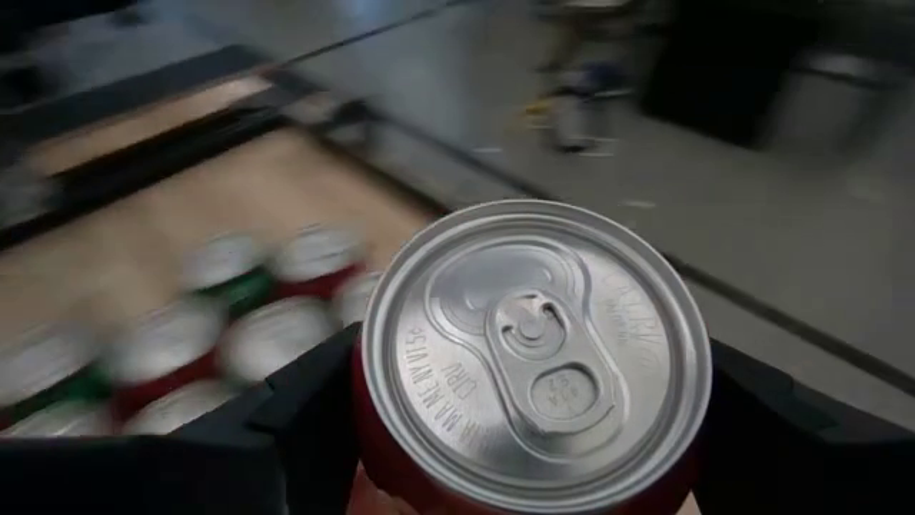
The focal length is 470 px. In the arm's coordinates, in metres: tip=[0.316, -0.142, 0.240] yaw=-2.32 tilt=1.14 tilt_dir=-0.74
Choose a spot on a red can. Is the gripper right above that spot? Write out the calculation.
Red can: pixel (322, 258)
Spot straight below the gripper: (507, 338)
Offset right in the picture ≈ -0.108 m
Offset up in the picture ≈ 0.155 m
Picture right, in the arm's axes = (cos(yaw), sin(yaw)) = (cos(-2.32), sin(-2.32)) = (-0.681, -0.732)
Picture up, in the arm's axes = (-sin(yaw), cos(yaw)) = (0.732, -0.681)
Move = offset right × picture right + offset up × picture up = -0.108 × (-0.681, -0.732) + 0.155 × (0.732, -0.681) = (0.187, -0.026) m
Target = tip + move = (0.316, -0.142) + (0.187, -0.026) = (0.503, -0.168) m
Length of the move = √(0.187² + (-0.026)²) = 0.189 m
Lined up (within 0.02 m)? 0.189 ≥ 0.02, so no
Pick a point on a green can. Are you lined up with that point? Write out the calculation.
Green can: pixel (226, 276)
Spot straight below the gripper: (507, 338)
Offset right in the picture ≈ -0.167 m
Offset up in the picture ≈ 0.138 m
Picture right, in the arm's axes = (cos(yaw), sin(yaw)) = (cos(-2.32), sin(-2.32)) = (-0.681, -0.732)
Picture up, in the arm's axes = (-sin(yaw), cos(yaw)) = (0.732, -0.681)
Move = offset right × picture right + offset up × picture up = -0.167 × (-0.681, -0.732) + 0.138 × (0.732, -0.681) = (0.215, 0.028) m
Target = tip + move = (0.316, -0.142) + (0.215, 0.028) = (0.531, -0.114) m
Length of the move = √(0.215² + 0.028²) = 0.217 m
Lined up (within 0.02 m)? 0.217 ≥ 0.02, so no
